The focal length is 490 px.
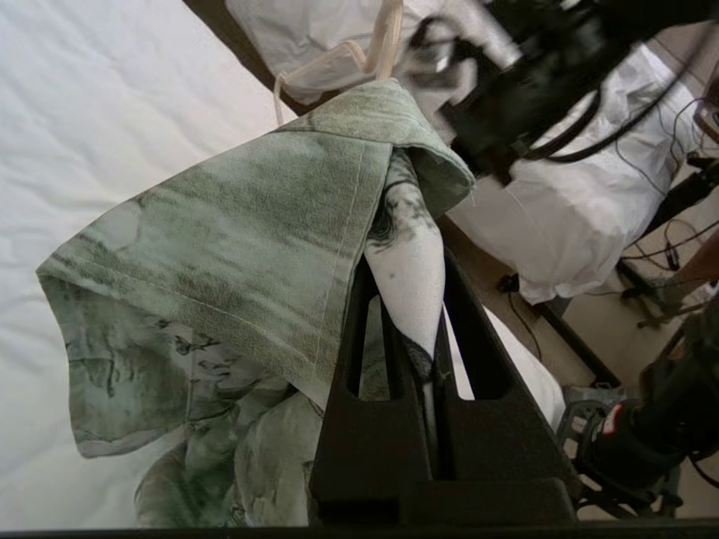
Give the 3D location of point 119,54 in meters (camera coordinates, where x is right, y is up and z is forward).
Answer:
(-0.309, 0.277, 0.626)

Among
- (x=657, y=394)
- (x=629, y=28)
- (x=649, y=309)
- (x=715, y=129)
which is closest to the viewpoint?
(x=629, y=28)

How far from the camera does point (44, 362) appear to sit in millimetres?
440

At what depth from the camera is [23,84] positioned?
554 mm

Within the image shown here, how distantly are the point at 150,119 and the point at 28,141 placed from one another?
13.4cm

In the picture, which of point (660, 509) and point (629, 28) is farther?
point (660, 509)

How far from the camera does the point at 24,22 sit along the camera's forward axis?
591mm

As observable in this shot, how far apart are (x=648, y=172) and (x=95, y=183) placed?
1236 mm

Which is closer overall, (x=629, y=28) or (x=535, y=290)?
(x=629, y=28)

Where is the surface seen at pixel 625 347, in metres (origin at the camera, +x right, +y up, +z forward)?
(1.008, -0.298, 1.823)

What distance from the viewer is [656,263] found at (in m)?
2.14

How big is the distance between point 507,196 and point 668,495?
72.7 cm

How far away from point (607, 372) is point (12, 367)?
1.61 m

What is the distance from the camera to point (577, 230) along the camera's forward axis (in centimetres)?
109.5

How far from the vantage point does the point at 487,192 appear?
1.17 metres

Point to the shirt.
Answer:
[242,263]

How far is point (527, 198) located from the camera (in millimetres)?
1122

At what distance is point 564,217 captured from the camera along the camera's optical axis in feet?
3.60
